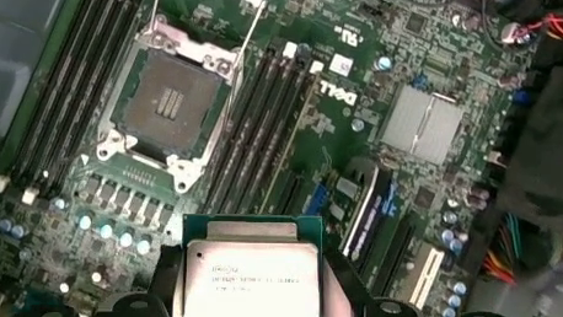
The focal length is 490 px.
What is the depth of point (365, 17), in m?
0.33
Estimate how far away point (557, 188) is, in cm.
25.8
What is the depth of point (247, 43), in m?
0.32
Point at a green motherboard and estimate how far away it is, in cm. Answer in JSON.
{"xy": [230, 68], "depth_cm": 31.7}
